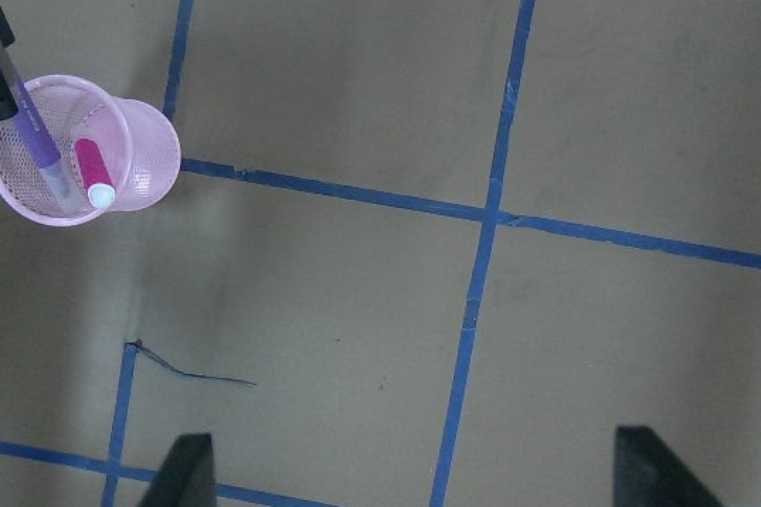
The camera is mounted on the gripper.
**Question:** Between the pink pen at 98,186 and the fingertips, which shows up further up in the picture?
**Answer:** The pink pen at 98,186.

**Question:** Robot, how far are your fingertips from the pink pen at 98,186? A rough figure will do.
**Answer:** 280 mm.

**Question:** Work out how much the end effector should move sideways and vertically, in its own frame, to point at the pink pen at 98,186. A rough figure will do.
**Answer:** Left: 163 mm / up: 46 mm.

